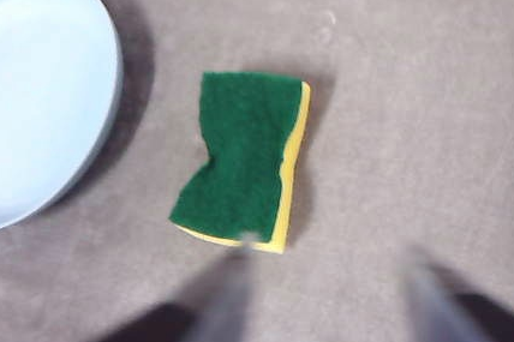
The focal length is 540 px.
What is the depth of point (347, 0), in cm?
35.8
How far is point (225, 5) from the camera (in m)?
0.39
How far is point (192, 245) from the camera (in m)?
0.35
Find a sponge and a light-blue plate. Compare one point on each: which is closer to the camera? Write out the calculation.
Sponge: pixel (253, 113), depth ~ 31.7 cm
Light-blue plate: pixel (29, 59), depth ~ 41.7 cm
Depths: 31.7 < 41.7
Closer to the camera: sponge
